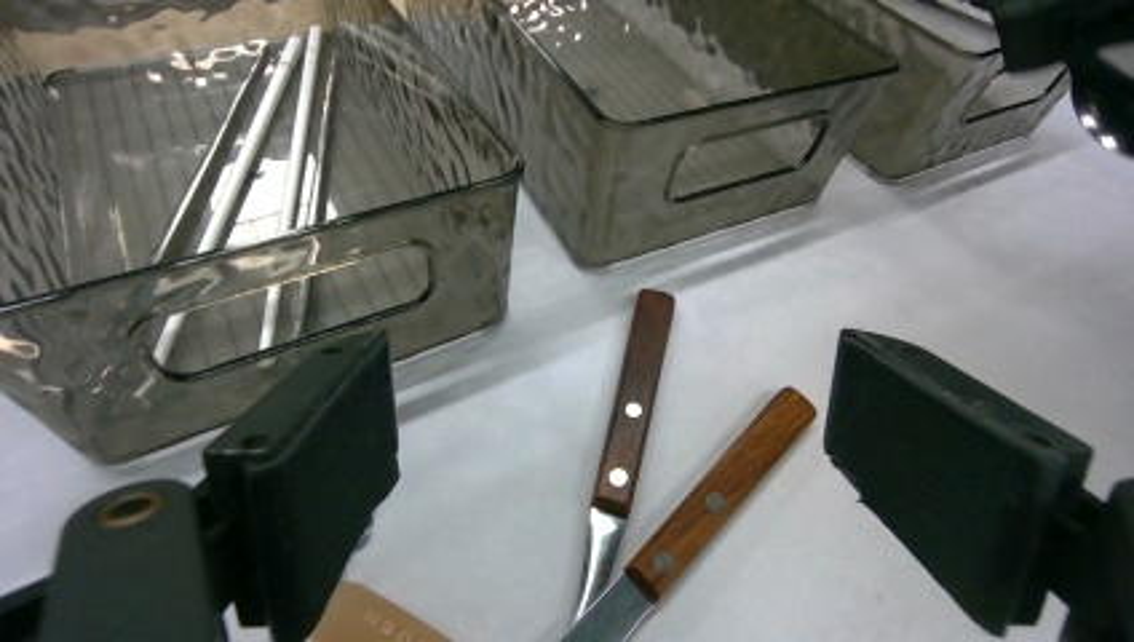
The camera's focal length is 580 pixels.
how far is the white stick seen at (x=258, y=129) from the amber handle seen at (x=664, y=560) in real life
11.0 inches
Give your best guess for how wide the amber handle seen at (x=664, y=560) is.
0.6 inches
